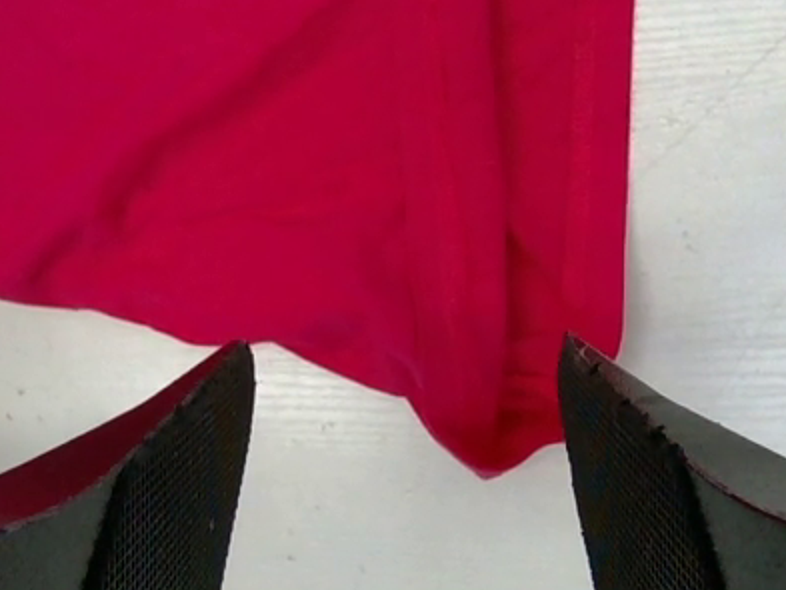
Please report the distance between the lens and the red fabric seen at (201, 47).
I'd estimate 322 millimeters.

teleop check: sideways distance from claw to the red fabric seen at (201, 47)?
Around 86 millimeters to the left.

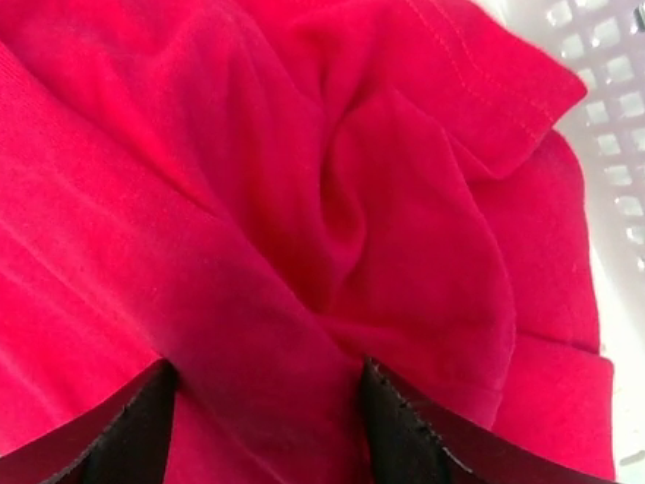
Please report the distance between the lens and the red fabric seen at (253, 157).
I'd estimate 142 millimeters.

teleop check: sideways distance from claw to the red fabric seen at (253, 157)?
Around 4 millimeters to the left.

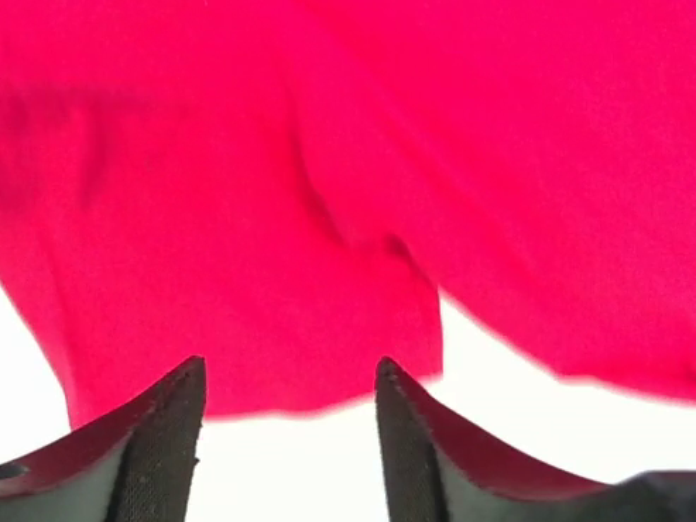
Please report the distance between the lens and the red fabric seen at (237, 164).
I'd estimate 221 millimeters.

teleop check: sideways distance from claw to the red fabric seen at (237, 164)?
Around 22 millimeters to the left.

